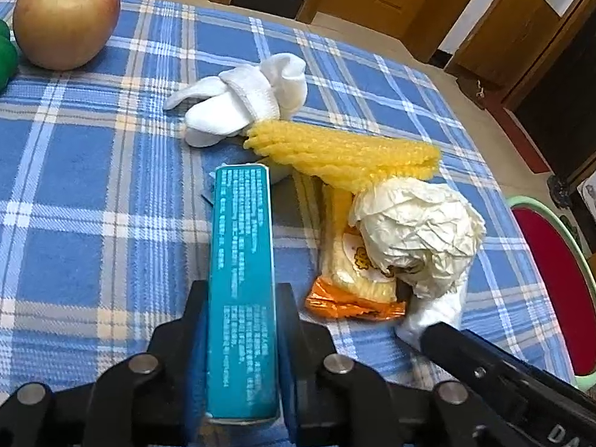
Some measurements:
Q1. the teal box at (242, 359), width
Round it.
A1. 2 cm.

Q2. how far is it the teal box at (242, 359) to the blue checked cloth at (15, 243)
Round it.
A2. 11 cm.

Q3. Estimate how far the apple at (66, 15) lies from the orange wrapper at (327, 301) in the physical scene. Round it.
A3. 20 cm.

